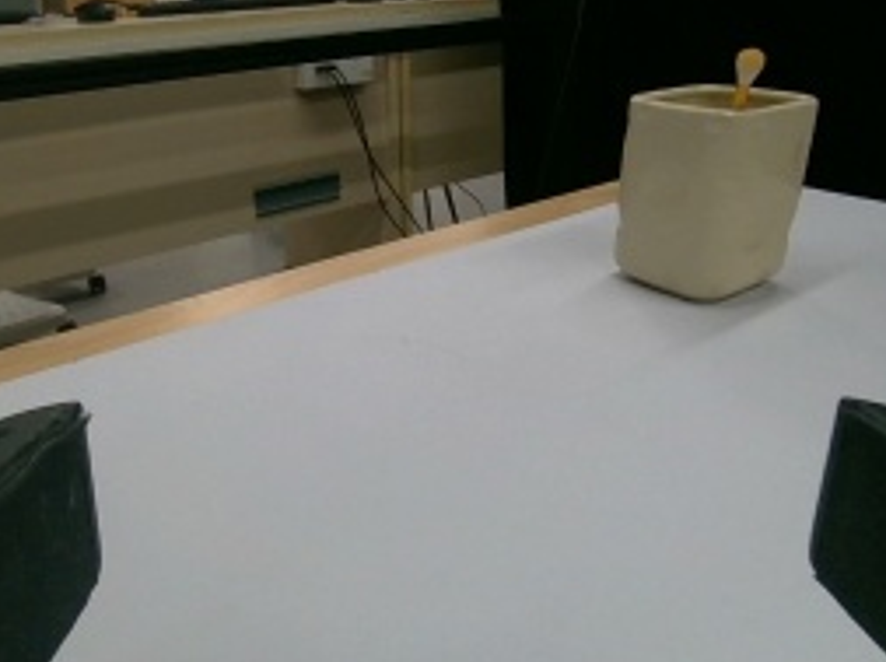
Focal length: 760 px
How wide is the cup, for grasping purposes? around 100 mm
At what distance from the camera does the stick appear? around 372 mm
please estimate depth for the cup around 406 mm
